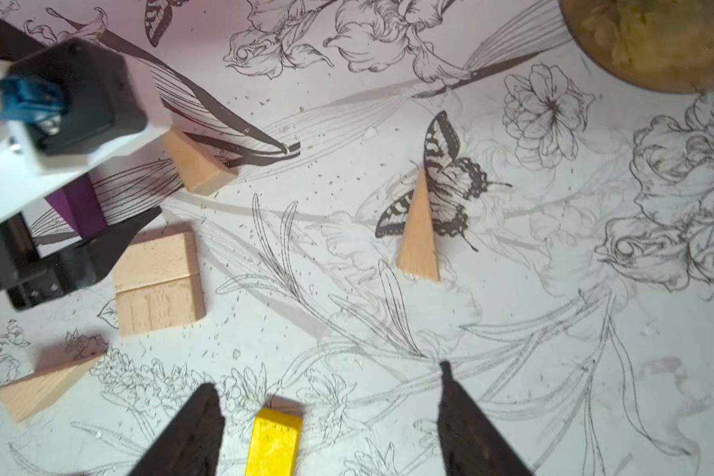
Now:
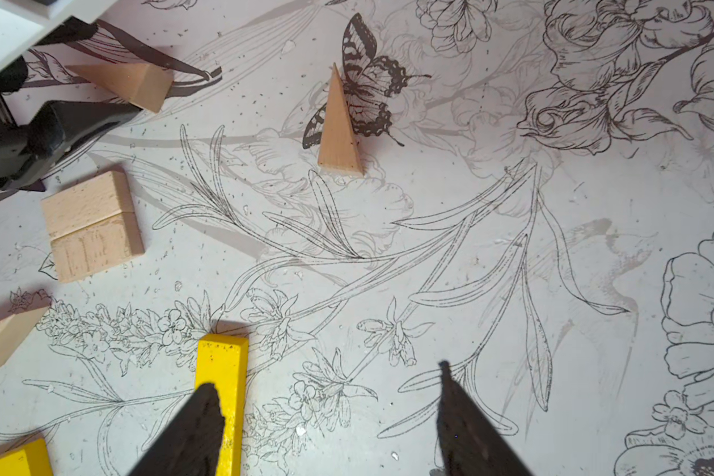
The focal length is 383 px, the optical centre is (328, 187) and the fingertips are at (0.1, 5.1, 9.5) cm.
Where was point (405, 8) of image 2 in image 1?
[492, 113]
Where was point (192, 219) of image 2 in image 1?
[256, 290]
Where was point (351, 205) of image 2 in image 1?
[419, 302]
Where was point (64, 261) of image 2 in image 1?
[127, 315]
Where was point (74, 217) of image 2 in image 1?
[142, 273]
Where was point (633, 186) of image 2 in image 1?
[708, 330]
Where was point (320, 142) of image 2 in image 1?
[398, 235]
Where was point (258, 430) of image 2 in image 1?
out of view
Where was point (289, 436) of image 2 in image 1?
out of view
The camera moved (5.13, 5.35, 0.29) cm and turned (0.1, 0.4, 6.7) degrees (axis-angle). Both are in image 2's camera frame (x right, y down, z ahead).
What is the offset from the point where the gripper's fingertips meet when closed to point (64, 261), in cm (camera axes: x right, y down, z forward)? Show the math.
Match in image 1: (127, 315)
Lens distortion: small
Corrected for the turn = (127, 315) rotated by (-0.1, -0.4, -6.7) degrees = (140, 339)
Disparity in y = 339 − 261 = 78 px
Pixels from centre = 339 − 187 = 152 px
Depth = (focal length × move down − pixels from centre × move ahead) ÷ disparity = (383 × 5.35 − 152 × 0.29) ÷ 78 = (2049.05 − 44.08) ÷ 78 = 2004.97 ÷ 78 = 25.7 cm
Right of the camera ≈ -17.7 cm
Down from the camera ≈ 4.6 cm
From the fingertips = (right, down, depth) − fingertips = (-17.7, 4.6, 25.7) − (0.1, 5.1, 9.5) = (-17.8, -0.5, 16.2) cm
Would closing now pinch that exact spot? no
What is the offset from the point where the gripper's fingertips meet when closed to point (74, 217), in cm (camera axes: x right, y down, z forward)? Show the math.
Match in image 1: (142, 273)
Lens distortion: small
Corrected for the turn = (142, 273) rotated by (-0.1, -0.4, -6.7) degrees = (150, 295)
Disparity in y = 295 − 217 = 78 px
Pixels from centre = 295 − 187 = 108 px
Depth = (focal length × move down − pixels from centre × move ahead) ÷ disparity = (383 × 5.35 − 108 × 0.29) ÷ 78 = (2049.05 − 31.32) ÷ 78 = 2017.73 ÷ 78 = 25.9 cm
Right of the camera ≈ -17.2 cm
Down from the camera ≈ 1.8 cm
From the fingertips = (right, down, depth) − fingertips = (-17.2, 1.8, 25.9) − (0.1, 5.1, 9.5) = (-17.3, -3.3, 16.4) cm
Would closing now pinch that exact spot? no
